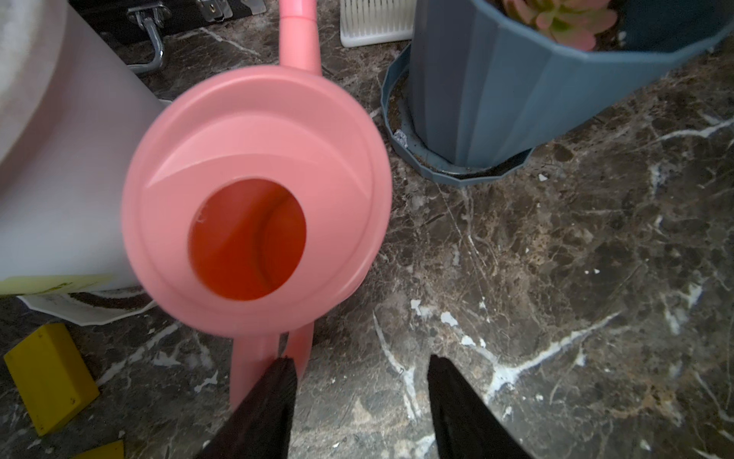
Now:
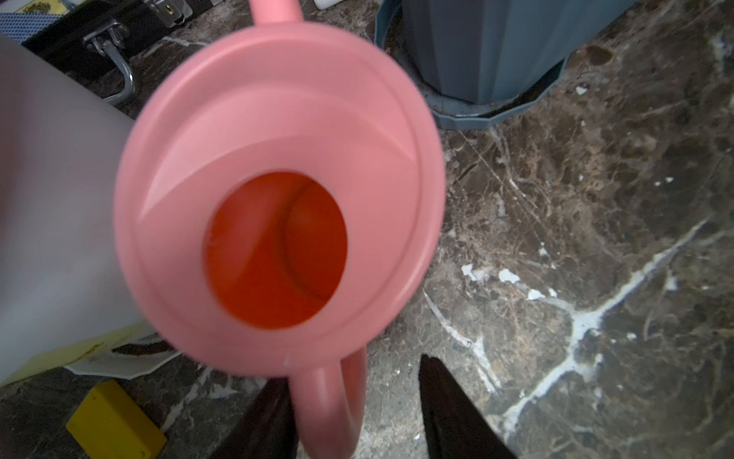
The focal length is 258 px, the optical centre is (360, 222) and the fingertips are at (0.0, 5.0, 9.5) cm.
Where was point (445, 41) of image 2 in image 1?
[433, 109]
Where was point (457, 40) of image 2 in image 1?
[441, 112]
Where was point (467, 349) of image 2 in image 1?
[398, 375]
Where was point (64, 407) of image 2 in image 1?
[6, 338]
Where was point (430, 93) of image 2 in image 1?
[419, 144]
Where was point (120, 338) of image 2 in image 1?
[87, 283]
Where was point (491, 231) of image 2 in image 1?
[443, 276]
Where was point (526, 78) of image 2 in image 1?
[495, 155]
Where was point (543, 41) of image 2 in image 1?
[508, 130]
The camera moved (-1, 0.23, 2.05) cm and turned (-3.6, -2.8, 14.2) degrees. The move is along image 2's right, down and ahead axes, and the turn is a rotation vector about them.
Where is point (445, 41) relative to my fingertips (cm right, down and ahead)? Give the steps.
Same point in image 1: (433, 109)
Lens distortion: small, but non-square pixels can throw off triangulation
Estimated depth ≈ 13.3 cm
Right of the camera ≈ 4.4 cm
Down from the camera ≈ -8.8 cm
Offset = (right, down, depth) − fingertips = (4.4, -8.8, 13.3) − (0.0, 5.0, 9.5) = (4.4, -13.8, 3.8) cm
Between the fingers? no
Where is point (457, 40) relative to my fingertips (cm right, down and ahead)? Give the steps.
Same point in image 1: (441, 112)
Lens distortion: small, but non-square pixels can throw off triangulation
Estimated depth ≈ 12.7 cm
Right of the camera ≈ 4.8 cm
Down from the camera ≈ -8.4 cm
Offset = (right, down, depth) − fingertips = (4.8, -8.4, 12.7) − (0.0, 5.0, 9.5) = (4.8, -13.4, 3.2) cm
Between the fingers? no
